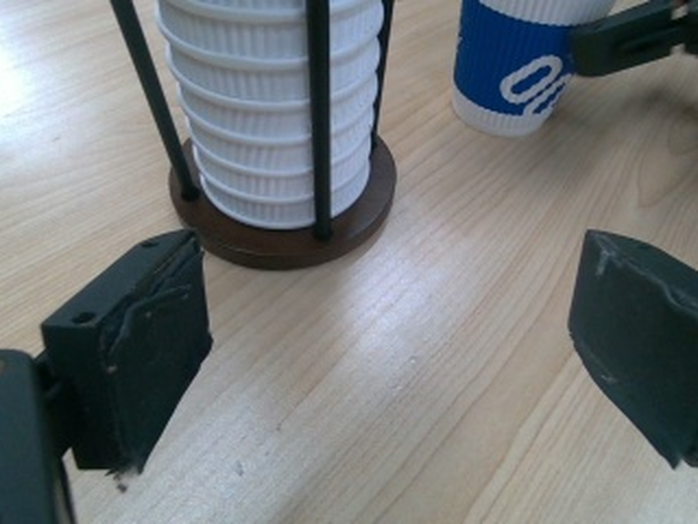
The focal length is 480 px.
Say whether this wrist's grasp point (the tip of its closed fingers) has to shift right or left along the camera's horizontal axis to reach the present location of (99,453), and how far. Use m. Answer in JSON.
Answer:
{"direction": "left", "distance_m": 0.046}

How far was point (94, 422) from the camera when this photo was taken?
0.238ft

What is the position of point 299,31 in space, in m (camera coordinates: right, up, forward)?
(-0.014, 0.068, 0.139)

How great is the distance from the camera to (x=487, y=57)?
0.23 m

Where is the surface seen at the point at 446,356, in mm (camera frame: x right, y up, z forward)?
(38, -37, 184)

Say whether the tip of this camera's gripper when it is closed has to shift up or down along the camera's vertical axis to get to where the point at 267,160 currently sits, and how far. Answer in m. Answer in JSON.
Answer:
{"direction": "up", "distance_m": 0.033}

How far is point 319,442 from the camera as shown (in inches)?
6.41

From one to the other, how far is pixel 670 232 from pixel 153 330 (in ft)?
0.80

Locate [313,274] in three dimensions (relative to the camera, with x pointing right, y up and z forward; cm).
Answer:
(-1.5, -0.5, 20.6)

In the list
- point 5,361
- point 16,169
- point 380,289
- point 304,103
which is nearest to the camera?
point 5,361

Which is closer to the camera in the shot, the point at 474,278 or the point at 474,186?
the point at 474,278

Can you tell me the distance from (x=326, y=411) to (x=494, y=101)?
182 mm

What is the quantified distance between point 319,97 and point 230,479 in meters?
0.13

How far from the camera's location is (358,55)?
161mm

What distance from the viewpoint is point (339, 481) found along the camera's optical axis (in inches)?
6.11

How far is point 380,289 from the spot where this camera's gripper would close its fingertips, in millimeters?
96

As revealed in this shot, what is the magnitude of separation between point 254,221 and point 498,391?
4.69 inches

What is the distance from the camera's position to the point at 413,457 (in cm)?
16.1

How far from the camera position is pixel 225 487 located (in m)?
0.15

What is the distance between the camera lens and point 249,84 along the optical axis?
152 millimetres

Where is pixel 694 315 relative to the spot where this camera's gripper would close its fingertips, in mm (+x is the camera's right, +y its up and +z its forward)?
(35, -11, -51)

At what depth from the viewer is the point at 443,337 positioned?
189mm

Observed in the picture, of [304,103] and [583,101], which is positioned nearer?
[304,103]

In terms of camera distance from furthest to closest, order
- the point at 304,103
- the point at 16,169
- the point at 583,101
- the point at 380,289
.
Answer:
1. the point at 583,101
2. the point at 16,169
3. the point at 380,289
4. the point at 304,103

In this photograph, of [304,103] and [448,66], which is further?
[448,66]

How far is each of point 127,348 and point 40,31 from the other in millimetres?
344
